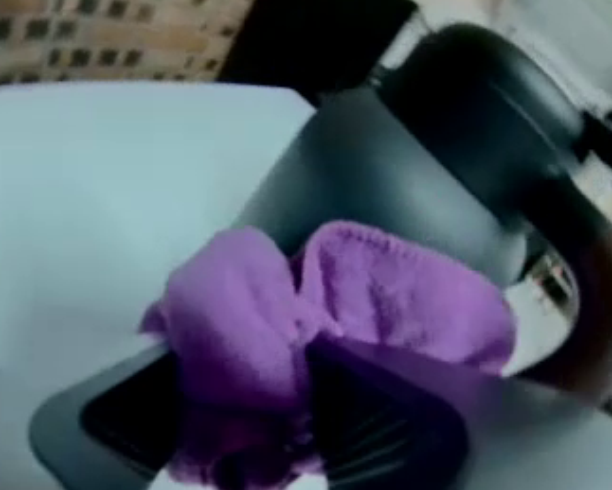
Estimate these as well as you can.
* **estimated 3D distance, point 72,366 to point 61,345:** 14 millimeters
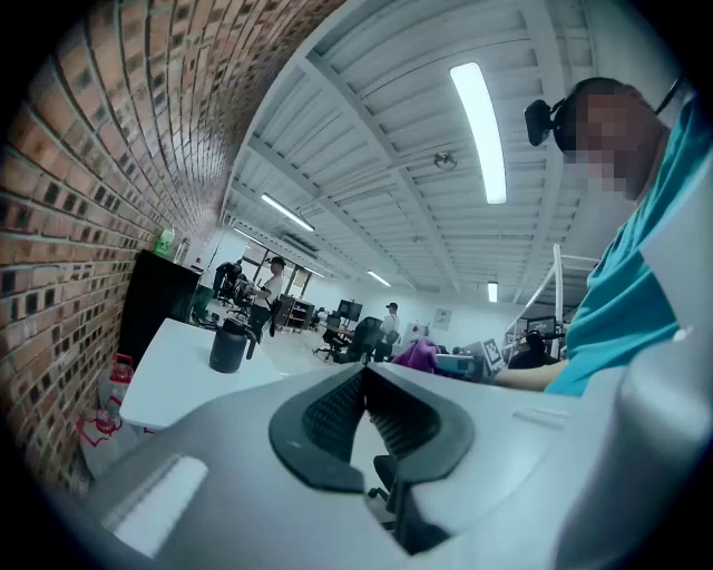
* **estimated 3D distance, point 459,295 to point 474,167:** 3467 millimeters
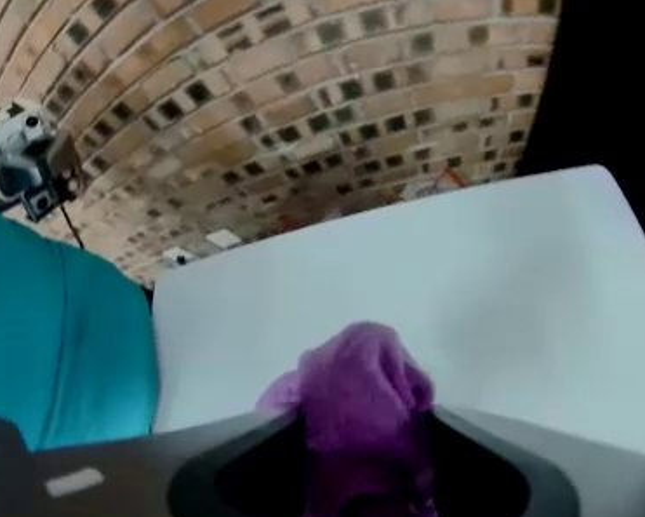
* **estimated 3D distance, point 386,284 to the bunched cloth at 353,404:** 254 millimeters
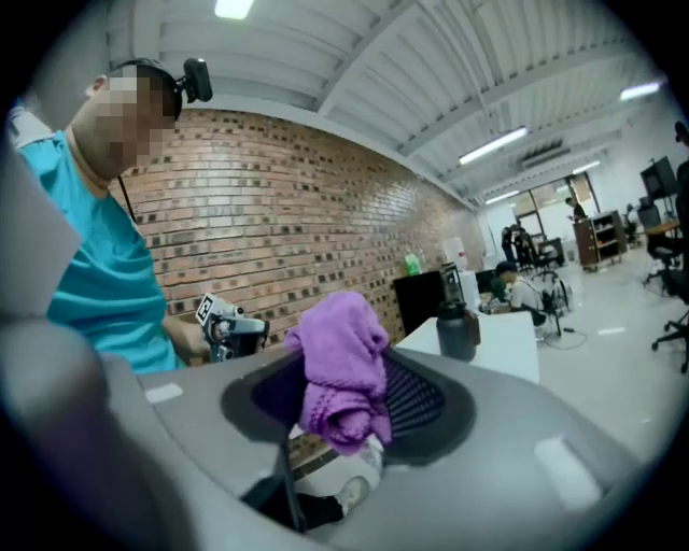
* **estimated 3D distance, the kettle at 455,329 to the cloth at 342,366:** 524 millimeters
